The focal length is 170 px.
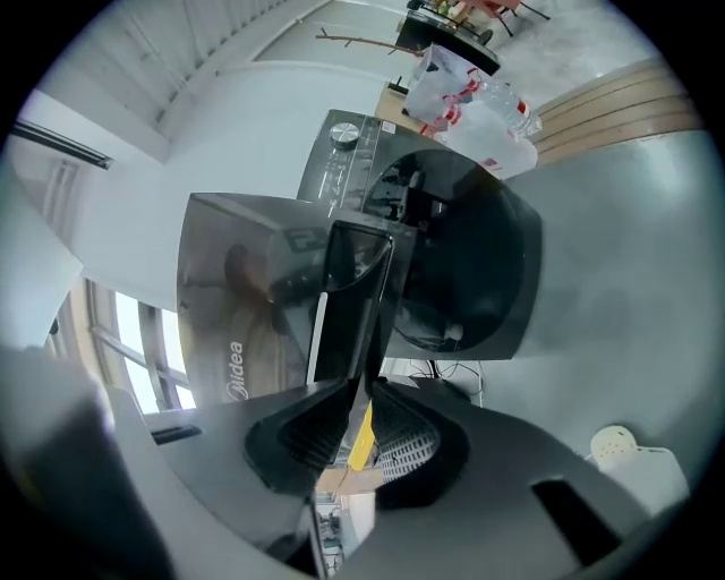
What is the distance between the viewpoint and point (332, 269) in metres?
0.105
